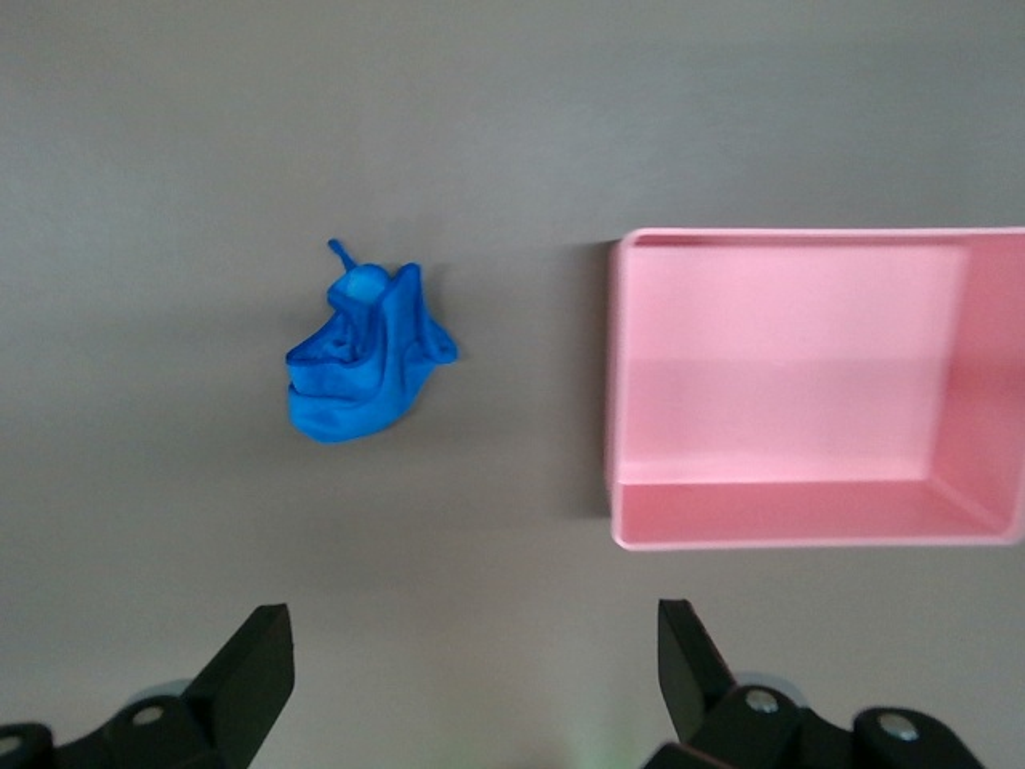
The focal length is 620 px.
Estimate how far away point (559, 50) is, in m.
0.474
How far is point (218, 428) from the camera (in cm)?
54.9
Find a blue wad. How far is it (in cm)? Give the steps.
Location: (365, 372)
Edge pixels: (340, 441), (407, 262)
Apparent size = √((407 − 340)² + (441 − 262)²) = 191 px
Physical size ≈ 16.4 cm
Depth = focal length × physical size ÷ apparent size = 620 × 16.4 ÷ 191 = 53.2 cm
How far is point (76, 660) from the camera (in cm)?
60.7
